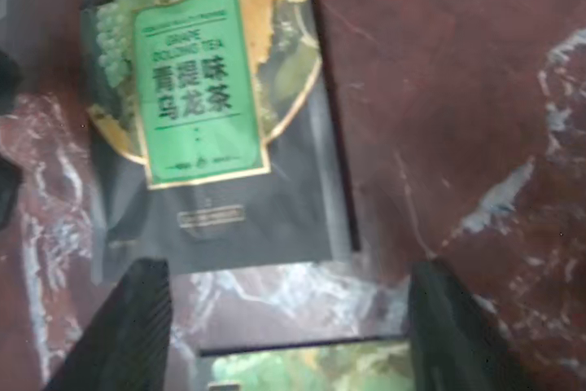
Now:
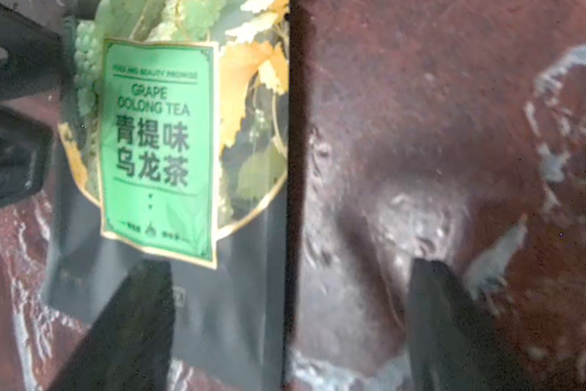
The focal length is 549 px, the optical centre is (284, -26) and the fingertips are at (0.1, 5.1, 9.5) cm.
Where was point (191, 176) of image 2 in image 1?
[234, 97]
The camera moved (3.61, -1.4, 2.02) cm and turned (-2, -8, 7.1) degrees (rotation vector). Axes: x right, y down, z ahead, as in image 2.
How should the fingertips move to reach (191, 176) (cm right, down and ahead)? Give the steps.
In image 1: (234, 97)
Lens distortion: small
Corrected for the turn = (234, 97) rotated by (2, 8, -7.1) degrees = (325, 77)
Disparity in x = 325 - 191 = 134 px
Pixels from centre = 325 - 284 = 41 px
Depth = (focal length * move right - pixels from centre * move ahead) / disparity = (549 * 3.61 - 41 * 2.02) / 134 = (1981.89 - 82.82) / 134 = 1899.07 / 134 = 14.2 cm
Right of the camera: about -2.4 cm
Down from the camera: about 4.9 cm
From the fingertips = (right, down, depth) - fingertips = (-2.4, 4.9, 14.2) - (0.1, 5.1, 9.5) = (-2.5, -0.2, 4.7) cm
Between the fingers? no
